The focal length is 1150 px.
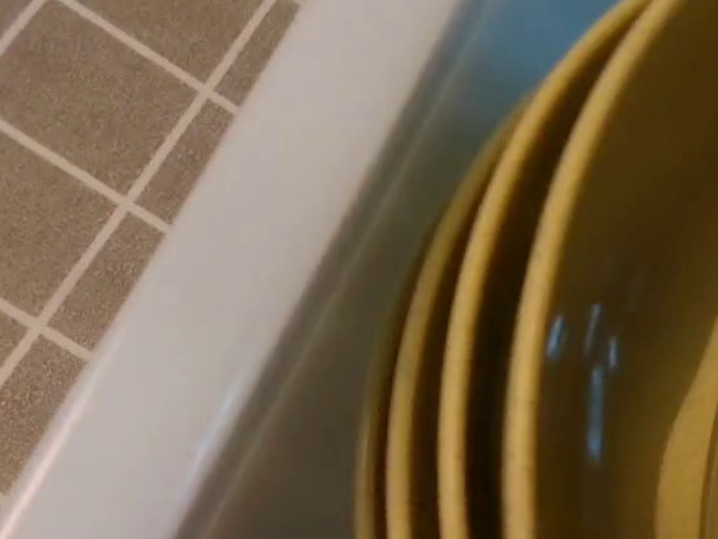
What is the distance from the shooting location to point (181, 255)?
0.17 metres

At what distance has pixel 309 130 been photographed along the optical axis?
0.18m

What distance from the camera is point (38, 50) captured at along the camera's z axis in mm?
327

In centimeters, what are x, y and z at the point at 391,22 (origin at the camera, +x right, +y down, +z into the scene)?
(0.5, -4.0, 18.8)

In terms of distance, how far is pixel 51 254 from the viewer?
30.6cm

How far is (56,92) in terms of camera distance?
0.32 meters

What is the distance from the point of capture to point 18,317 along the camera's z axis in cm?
29.9

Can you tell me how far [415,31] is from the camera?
0.19m

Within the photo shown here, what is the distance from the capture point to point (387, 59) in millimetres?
186

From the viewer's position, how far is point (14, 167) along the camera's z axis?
31.4 centimetres
